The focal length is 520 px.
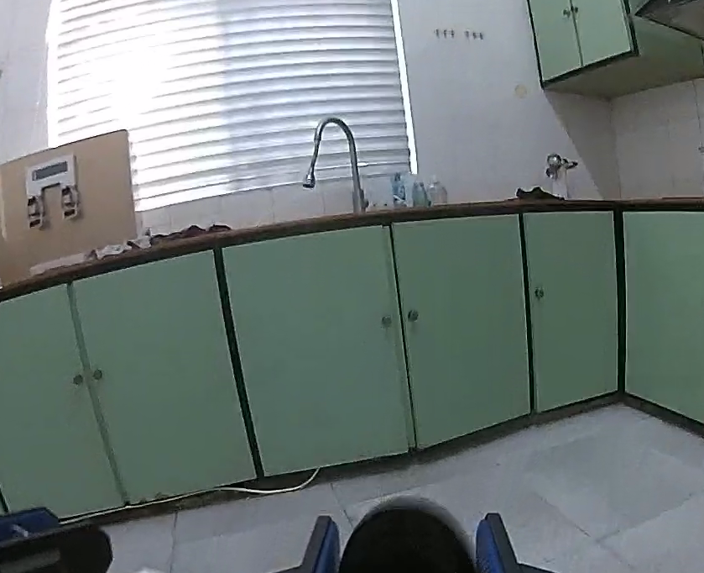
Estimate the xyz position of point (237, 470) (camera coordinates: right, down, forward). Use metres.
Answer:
(-0.343, 0.521, 1.413)

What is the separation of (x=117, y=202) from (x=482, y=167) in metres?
1.442

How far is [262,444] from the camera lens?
56.01 inches

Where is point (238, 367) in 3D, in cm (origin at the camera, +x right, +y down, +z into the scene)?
(-31.5, 21.5, 139.4)

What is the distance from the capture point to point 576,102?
2.234m

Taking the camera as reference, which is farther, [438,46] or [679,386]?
[438,46]

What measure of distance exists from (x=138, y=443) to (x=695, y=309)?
1733 millimetres

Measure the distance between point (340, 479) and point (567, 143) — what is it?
181.3 centimetres

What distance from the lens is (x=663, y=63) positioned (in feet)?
5.399

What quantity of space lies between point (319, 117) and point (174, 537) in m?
1.558

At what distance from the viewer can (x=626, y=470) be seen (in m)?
1.244

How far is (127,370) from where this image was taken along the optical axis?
1.321m

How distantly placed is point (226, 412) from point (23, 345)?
63.7 centimetres

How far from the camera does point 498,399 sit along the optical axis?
1.585 meters

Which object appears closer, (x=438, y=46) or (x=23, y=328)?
(x=23, y=328)

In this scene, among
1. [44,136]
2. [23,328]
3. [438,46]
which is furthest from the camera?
[438,46]

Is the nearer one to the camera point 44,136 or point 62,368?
point 62,368

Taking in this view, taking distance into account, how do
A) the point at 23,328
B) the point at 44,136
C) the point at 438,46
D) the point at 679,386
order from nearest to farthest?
the point at 23,328 → the point at 679,386 → the point at 44,136 → the point at 438,46

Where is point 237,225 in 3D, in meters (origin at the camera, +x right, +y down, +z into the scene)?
(-0.431, -0.239, 1.910)

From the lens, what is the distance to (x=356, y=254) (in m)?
1.432

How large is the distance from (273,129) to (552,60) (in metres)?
1.246

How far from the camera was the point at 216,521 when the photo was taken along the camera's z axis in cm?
129.9

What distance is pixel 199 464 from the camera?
1386 millimetres
